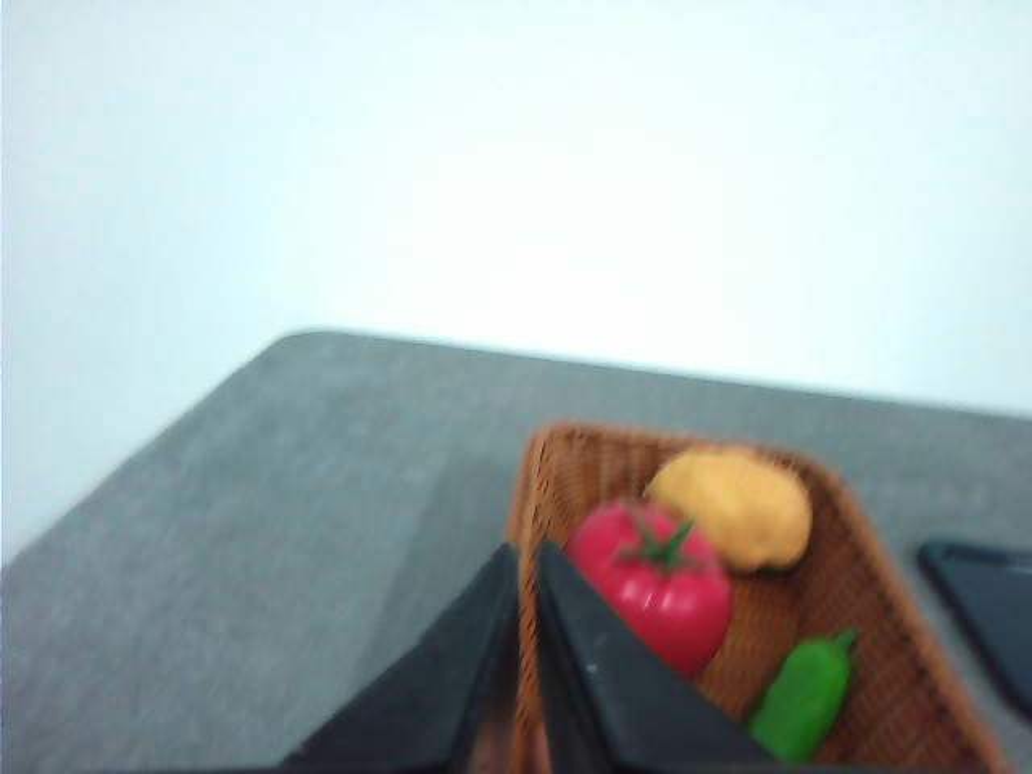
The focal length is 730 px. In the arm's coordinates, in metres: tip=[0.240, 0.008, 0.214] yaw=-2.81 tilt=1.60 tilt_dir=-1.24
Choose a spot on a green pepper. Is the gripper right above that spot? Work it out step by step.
Green pepper: pixel (802, 699)
Where the gripper would land: below the picture
Gap right in the picture: about 0.130 m
Gap up in the picture: about 0.149 m
Picture right, in the arm's axes = (cos(yaw), sin(yaw)) = (cos(-2.81), sin(-2.81)) = (-0.946, -0.326)
Picture up, in the arm's axes = (-sin(yaw), cos(yaw)) = (0.326, -0.946)
Move = gap right * picture right + gap up * picture up = 0.130 * (-0.946, -0.326) + 0.149 * (0.326, -0.946) = (-0.074, -0.183) m
Goal = tip + move = (0.240, 0.008) + (-0.074, -0.183) = (0.166, -0.175) m
Distance to move = sqrt((-0.074)^2 + (-0.183)^2) = 0.197 m
Lined up (within 0.02 m)? 0.197 >= 0.02, so no
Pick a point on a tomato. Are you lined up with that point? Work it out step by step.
Tomato: pixel (653, 582)
Where the gripper would land: below the picture
Gap right in the picture: about 0.065 m
Gap up in the picture: about 0.171 m
Picture right, in the arm's axes = (cos(yaw), sin(yaw)) = (cos(-2.81), sin(-2.81)) = (-0.946, -0.326)
Picture up, in the arm's axes = (-sin(yaw), cos(yaw)) = (0.326, -0.946)
Move = gap right * picture right + gap up * picture up = 0.065 * (-0.946, -0.326) + 0.171 * (0.326, -0.946) = (-0.006, -0.183) m
Goal = tip + move = (0.240, 0.008) + (-0.006, -0.183) = (0.234, -0.175) m
Distance to move = sqrt((-0.006)^2 + (-0.183)^2) = 0.183 m
Lined up (within 0.02 m)? 0.183 >= 0.02, so no
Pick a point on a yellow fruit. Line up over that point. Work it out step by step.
Yellow fruit: pixel (734, 508)
Where the gripper would land: below the picture
Gap right in the picture: about 0.128 m
Gap up in the picture: about 0.263 m
Picture right, in the arm's axes = (cos(yaw), sin(yaw)) = (cos(-2.81), sin(-2.81)) = (-0.946, -0.326)
Picture up, in the arm's axes = (-sin(yaw), cos(yaw)) = (0.326, -0.946)
Move = gap right * picture right + gap up * picture up = 0.128 * (-0.946, -0.326) + 0.263 * (0.326, -0.946) = (-0.035, -0.291) m
Goal = tip + move = (0.240, 0.008) + (-0.035, -0.291) = (0.205, -0.283) m
Distance to move = sqrt((-0.035)^2 + (-0.291)^2) = 0.293 m
Lined up before the move (within 0.02 m)? 0.293 >= 0.02, so no
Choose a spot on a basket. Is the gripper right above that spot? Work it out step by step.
Basket: pixel (557, 486)
Where the gripper would land: below the picture
Gap right in the picture: about 0.031 m
Gap up in the picture: about 0.307 m
Picture right, in the arm's axes = (cos(yaw), sin(yaw)) = (cos(-2.81), sin(-2.81)) = (-0.946, -0.326)
Picture up, in the arm's axes = (-sin(yaw), cos(yaw)) = (0.326, -0.946)
Move = gap right * picture right + gap up * picture up = 0.031 * (-0.946, -0.326) + 0.307 * (0.326, -0.946) = (0.071, -0.301) m
Goal = tip + move = (0.240, 0.008) + (0.071, -0.301) = (0.311, -0.293) m
Distance to move = sqrt(0.071^2 + (-0.301)^2) = 0.309 m
Lined up (within 0.02 m)? 0.309 >= 0.02, so no
